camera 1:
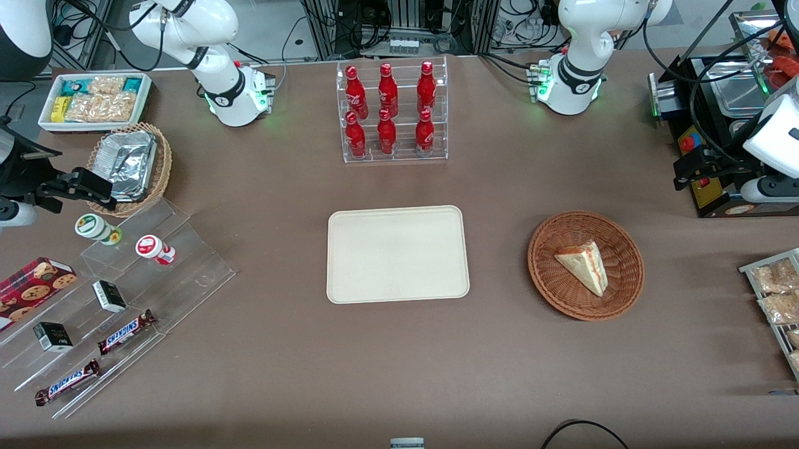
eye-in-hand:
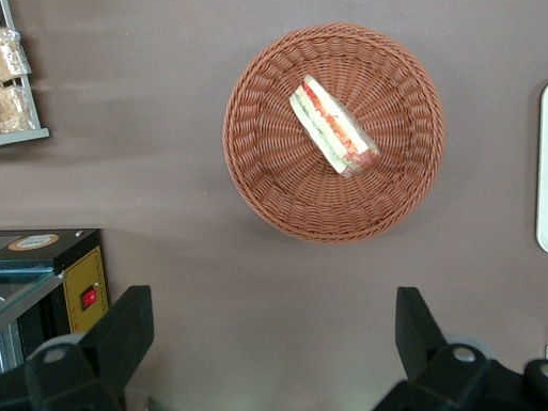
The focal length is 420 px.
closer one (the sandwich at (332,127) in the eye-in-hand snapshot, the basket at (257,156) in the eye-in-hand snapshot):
sandwich
